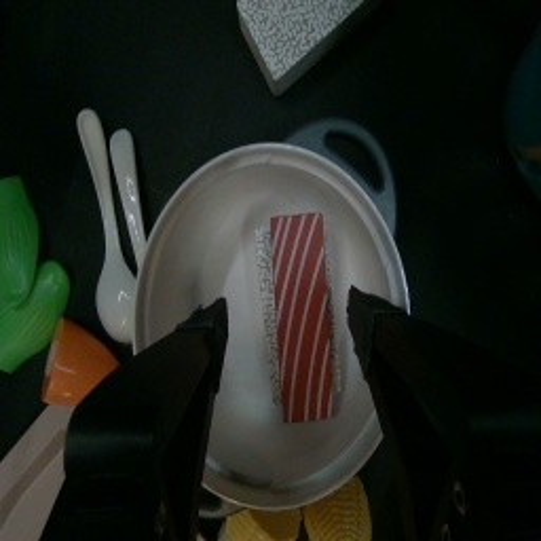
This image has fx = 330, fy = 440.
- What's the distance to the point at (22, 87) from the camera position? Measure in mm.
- 205 millimeters
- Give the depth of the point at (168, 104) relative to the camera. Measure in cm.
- 20.0 centimeters
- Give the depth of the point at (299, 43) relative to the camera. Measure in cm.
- 17.2 centimeters
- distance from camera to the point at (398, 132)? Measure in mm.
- 192 millimeters
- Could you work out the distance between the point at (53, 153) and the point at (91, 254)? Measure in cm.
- 5.3 centimeters
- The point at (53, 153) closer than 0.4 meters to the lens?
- yes
